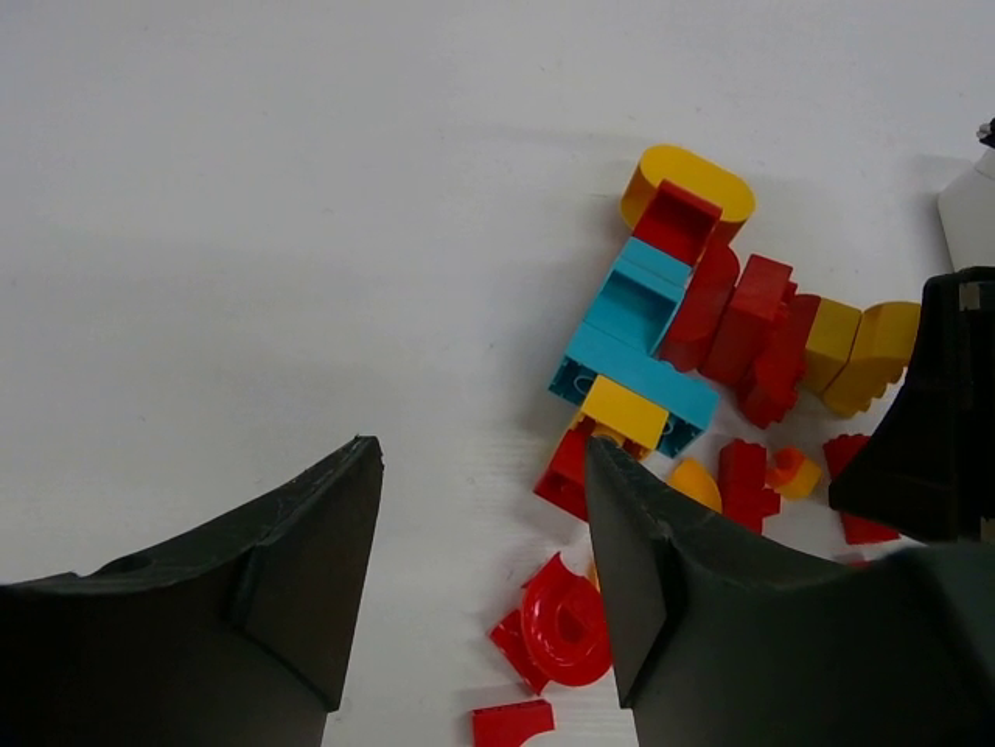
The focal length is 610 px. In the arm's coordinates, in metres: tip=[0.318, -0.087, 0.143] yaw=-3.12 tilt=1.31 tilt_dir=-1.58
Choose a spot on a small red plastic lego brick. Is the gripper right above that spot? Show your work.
Small red plastic lego brick: at (513, 724)
Where the gripper would land: (458, 541)
Offset right in the picture ≈ 0.023 m
Offset up in the picture ≈ -0.072 m
Picture right, in the arm's axes = (cos(yaw), sin(yaw)) = (cos(-3.12), sin(-3.12)) = (-1.000, -0.022)
Picture up, in the arm's axes = (-sin(yaw), cos(yaw)) = (0.022, -1.000)
Move = offset right · picture right + offset up · picture up = 0.023 · (-1.000, -0.022) + (-0.072) · (0.022, -1.000) = (-0.025, 0.071) m
New position = tip + move = (0.318, -0.087) + (-0.025, 0.071) = (0.293, -0.016) m
Distance to move = √((-0.025)² + 0.071²) = 0.075 m
Lined up (within 0.02 m)? 0.075 ≥ 0.02, so no
